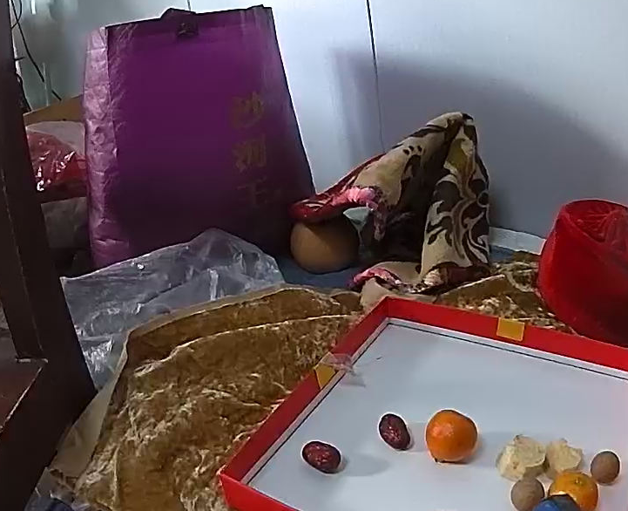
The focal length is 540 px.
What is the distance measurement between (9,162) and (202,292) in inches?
8.80

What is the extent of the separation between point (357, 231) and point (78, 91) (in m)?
1.01

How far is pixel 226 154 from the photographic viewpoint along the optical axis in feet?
1.86

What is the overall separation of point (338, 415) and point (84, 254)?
0.46 metres

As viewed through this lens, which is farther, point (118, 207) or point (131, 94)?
point (118, 207)

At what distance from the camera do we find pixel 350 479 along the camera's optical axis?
34.0 cm

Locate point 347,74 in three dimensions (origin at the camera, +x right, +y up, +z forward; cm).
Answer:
(5.0, 26.6, 75.7)

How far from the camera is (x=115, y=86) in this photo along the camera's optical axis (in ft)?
1.66

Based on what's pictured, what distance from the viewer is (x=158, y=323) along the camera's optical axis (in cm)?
46.8

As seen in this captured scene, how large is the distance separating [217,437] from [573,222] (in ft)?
1.27

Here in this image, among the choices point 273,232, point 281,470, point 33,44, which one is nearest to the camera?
point 281,470

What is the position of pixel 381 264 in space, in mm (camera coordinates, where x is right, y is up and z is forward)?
(72, -9, 573)

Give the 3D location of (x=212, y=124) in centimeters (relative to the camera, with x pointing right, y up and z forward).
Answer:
(-10.3, 13.9, 54.4)

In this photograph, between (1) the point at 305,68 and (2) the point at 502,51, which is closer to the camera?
(2) the point at 502,51

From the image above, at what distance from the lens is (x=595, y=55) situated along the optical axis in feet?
1.70

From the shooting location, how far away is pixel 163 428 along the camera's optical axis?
389 mm

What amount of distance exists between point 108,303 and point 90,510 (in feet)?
0.74

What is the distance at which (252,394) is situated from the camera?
42.6cm

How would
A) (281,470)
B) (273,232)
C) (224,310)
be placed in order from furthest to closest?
(273,232)
(224,310)
(281,470)

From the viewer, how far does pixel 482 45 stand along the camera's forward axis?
606 millimetres

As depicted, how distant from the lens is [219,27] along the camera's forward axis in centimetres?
49.9

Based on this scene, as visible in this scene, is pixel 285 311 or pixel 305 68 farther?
pixel 305 68

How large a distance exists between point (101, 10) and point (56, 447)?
1072 millimetres
